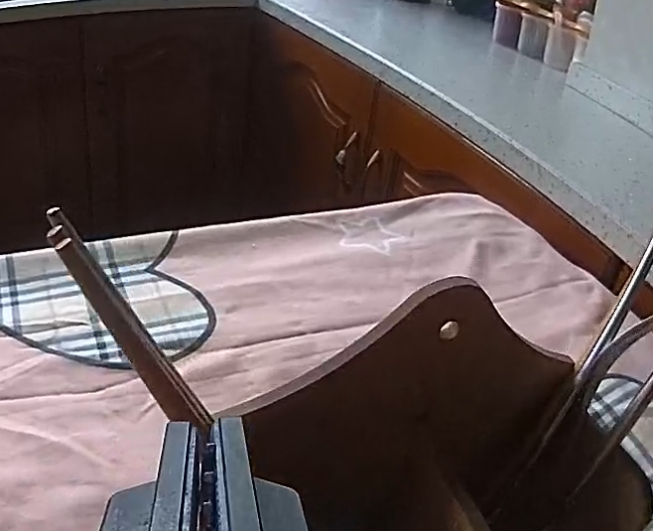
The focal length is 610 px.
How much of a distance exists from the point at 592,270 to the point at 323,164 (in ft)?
1.87

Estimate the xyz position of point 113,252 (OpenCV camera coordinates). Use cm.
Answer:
(-16.5, -1.1, 45.6)

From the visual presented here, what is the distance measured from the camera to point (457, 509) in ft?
0.55

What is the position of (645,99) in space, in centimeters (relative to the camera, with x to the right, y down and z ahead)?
(48.8, -24.1, 80.5)

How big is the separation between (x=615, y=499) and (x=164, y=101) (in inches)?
46.40

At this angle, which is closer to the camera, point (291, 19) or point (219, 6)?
point (291, 19)

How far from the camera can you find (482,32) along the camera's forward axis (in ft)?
3.76

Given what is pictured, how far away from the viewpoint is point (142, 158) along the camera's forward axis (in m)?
1.25

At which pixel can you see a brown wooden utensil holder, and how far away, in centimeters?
(435, 415), 19.5 centimeters

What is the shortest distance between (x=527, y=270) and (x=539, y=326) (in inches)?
2.91

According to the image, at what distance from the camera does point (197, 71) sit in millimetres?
1197

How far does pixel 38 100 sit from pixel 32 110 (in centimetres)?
2.4

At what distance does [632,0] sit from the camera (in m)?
0.78

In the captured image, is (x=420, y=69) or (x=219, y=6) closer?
(x=420, y=69)

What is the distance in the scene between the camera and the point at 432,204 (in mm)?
593

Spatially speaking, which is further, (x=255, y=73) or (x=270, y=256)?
(x=255, y=73)

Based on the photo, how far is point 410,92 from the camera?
0.80 m

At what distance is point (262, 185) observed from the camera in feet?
4.18
